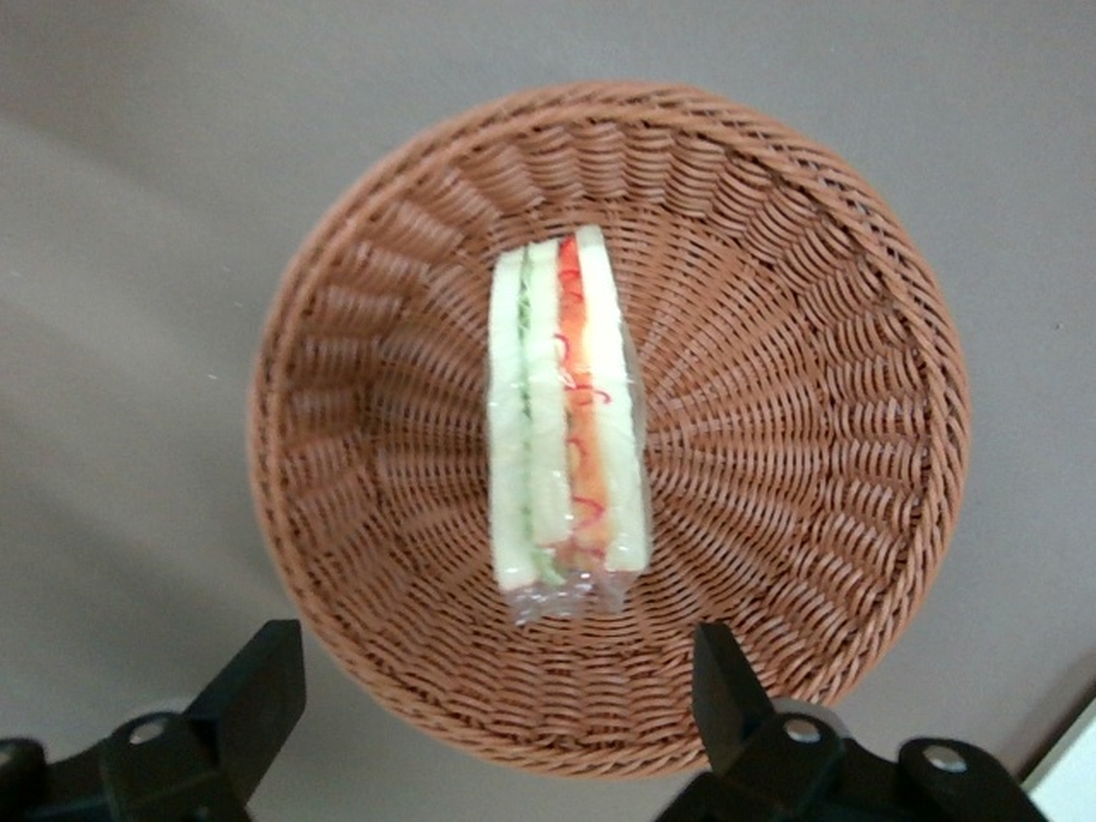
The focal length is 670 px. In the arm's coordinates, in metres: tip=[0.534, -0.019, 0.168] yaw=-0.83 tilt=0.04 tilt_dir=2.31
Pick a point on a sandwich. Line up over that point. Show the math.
Sandwich: at (567, 411)
Spot straight below the gripper: (515, 576)
Offset right in the picture ≈ 0.016 m
Offset up in the picture ≈ 0.044 m
Picture right, in the arm's axes = (cos(yaw), sin(yaw)) = (cos(-0.83), sin(-0.83)) = (0.675, -0.738)
Picture up, in the arm's axes = (-sin(yaw), cos(yaw)) = (0.738, 0.675)
Move = offset right × picture right + offset up × picture up = 0.016 × (0.675, -0.738) + 0.044 × (0.738, 0.675) = (0.043, 0.018) m
Goal = tip + move = (0.534, -0.019) + (0.043, 0.018) = (0.577, -0.001) m
Length of the move = √(0.043² + 0.018²) = 0.047 m
Lined up to begin with (within 0.02 m)? 0.047 ≥ 0.02, so no
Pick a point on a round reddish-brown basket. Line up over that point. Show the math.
Round reddish-brown basket: at (805, 428)
Spot straight below the gripper: (515, 576)
Offset right in the picture ≈ 0.124 m
Offset up in the picture ≈ 0.023 m
Picture right, in the arm's axes = (cos(yaw), sin(yaw)) = (cos(-0.83), sin(-0.83)) = (0.675, -0.738)
Picture up, in the arm's axes = (-sin(yaw), cos(yaw)) = (0.738, 0.675)
Move = offset right × picture right + offset up × picture up = 0.124 × (0.675, -0.738) + 0.023 × (0.738, 0.675) = (0.101, -0.076) m
Goal = tip + move = (0.534, -0.019) + (0.101, -0.076) = (0.635, -0.095) m
Length of the move = √(0.101² + (-0.076)²) = 0.126 m
Lined up to begin with (within 0.02 m)? 0.126 ≥ 0.02, so no
